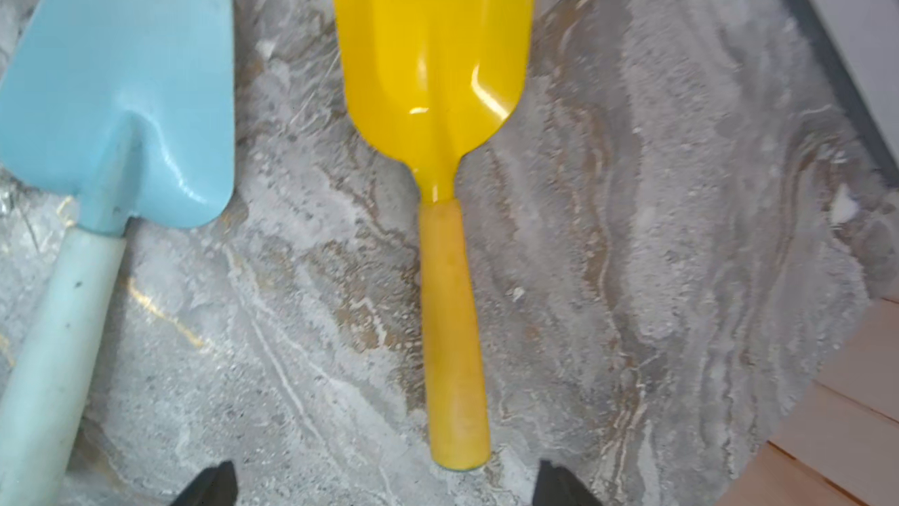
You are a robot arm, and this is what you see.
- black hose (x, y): Not in frame
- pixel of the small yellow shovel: (432, 27)
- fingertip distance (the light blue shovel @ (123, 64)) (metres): 0.143
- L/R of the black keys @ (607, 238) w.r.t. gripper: Black keys not found
